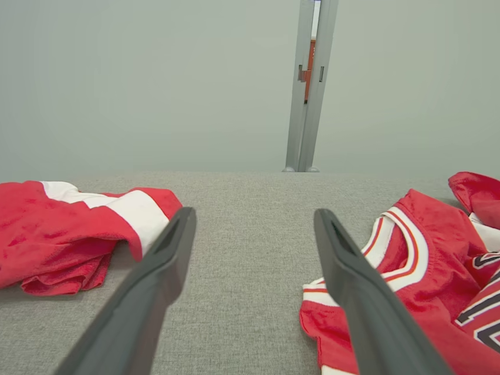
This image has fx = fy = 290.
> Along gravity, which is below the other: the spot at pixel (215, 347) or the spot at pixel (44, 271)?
It's the spot at pixel (215, 347).
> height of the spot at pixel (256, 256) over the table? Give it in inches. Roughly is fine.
It's 0 in up.
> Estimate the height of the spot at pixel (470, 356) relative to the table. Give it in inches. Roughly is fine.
It's 1 in up.
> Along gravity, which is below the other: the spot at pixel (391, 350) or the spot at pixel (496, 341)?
The spot at pixel (496, 341) is lower.
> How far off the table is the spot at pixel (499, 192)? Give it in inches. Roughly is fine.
Its height is 1 in.
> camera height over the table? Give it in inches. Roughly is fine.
It's 8 in up.
